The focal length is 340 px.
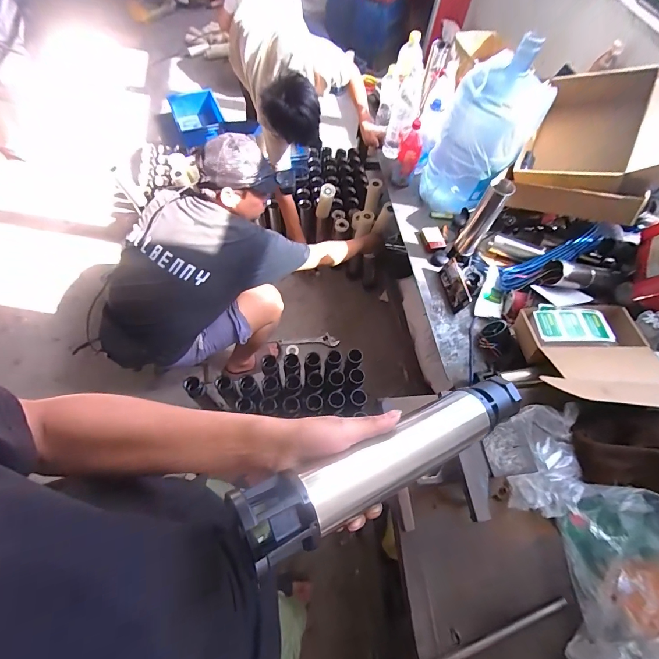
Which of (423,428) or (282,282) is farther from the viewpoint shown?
(282,282)

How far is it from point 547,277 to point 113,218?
2.151m

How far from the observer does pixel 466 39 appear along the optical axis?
5.568 ft

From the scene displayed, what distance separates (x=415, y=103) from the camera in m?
1.392

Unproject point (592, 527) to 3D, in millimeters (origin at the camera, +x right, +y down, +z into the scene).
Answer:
(470, 352, 608)

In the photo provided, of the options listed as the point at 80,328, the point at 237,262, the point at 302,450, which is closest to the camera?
the point at 302,450

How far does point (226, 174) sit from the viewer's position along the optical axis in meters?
0.975

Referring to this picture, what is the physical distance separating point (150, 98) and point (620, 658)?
10.114 ft

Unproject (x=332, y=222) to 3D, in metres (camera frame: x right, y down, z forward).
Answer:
(0.016, -0.530, 1.691)

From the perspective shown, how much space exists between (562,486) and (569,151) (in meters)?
1.112

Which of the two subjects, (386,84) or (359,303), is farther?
(359,303)

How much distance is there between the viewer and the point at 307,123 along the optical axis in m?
1.171

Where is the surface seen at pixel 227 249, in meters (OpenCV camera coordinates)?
(-0.312, -0.246, 1.047)

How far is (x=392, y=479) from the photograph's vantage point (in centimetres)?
33.1

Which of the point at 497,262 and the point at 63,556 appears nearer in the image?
the point at 63,556

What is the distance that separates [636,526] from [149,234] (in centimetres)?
133.9

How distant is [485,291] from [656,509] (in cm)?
64.8

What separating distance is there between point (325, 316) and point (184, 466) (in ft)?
5.010

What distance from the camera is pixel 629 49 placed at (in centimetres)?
144.9

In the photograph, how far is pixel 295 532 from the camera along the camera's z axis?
0.272 m

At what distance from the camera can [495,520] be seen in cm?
69.3

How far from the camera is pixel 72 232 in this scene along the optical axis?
73.85 inches

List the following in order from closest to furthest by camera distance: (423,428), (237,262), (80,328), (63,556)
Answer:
(63,556), (423,428), (237,262), (80,328)
